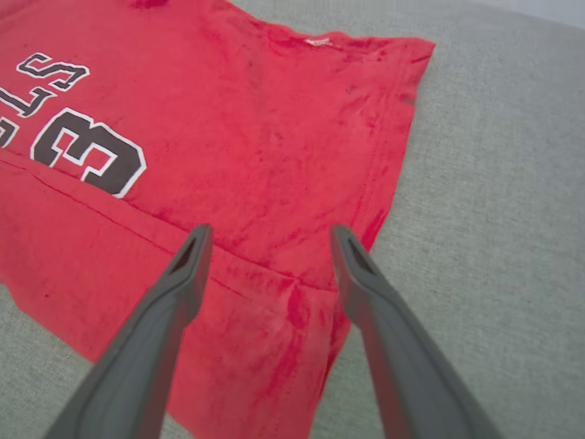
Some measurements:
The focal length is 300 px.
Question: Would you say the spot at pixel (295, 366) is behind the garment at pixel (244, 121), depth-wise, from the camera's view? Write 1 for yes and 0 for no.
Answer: 0

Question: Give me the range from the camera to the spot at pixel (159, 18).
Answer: 23.5 centimeters

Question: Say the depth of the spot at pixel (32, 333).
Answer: 14.5 centimeters

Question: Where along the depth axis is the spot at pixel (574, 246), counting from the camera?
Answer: 17.4 centimeters

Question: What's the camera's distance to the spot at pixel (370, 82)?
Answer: 20.8 centimeters

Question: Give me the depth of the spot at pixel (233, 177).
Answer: 17.4 centimeters

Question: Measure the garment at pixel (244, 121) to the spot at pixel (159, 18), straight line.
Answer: 13.8 centimeters

